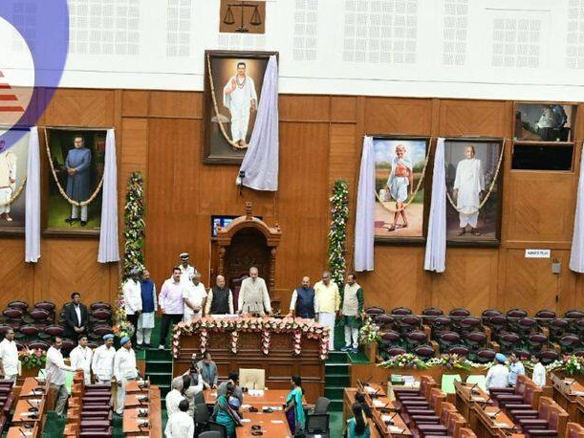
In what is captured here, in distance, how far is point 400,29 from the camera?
30.0 metres

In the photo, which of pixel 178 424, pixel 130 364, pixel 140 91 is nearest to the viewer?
pixel 178 424

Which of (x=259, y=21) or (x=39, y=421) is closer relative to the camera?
(x=39, y=421)

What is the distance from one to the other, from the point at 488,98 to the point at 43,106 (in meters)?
11.0

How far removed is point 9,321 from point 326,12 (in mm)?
10657

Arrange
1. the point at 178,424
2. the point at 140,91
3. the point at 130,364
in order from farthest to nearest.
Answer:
the point at 140,91, the point at 130,364, the point at 178,424

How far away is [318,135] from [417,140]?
8.04ft

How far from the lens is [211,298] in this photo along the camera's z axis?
26272 millimetres

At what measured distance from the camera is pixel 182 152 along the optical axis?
29773mm

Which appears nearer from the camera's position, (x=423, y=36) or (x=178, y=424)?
(x=178, y=424)

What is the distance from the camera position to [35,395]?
22504 millimetres

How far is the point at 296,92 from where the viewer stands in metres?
29.9

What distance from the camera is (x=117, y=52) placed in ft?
96.6

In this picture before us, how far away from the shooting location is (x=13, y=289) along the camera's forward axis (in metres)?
29.5

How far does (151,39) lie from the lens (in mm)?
29495

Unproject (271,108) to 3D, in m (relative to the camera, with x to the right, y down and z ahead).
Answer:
(-0.49, -2.70, 29.61)

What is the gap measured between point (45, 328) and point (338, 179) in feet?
26.8

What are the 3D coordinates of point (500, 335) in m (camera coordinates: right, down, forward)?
(4.91, 2.74, 28.66)

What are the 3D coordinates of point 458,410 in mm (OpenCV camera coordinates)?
(3308, 3813, 24182)

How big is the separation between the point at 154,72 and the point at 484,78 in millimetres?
8169

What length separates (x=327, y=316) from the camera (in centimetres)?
2713

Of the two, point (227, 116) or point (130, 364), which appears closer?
point (130, 364)

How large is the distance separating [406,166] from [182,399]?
36.6 feet
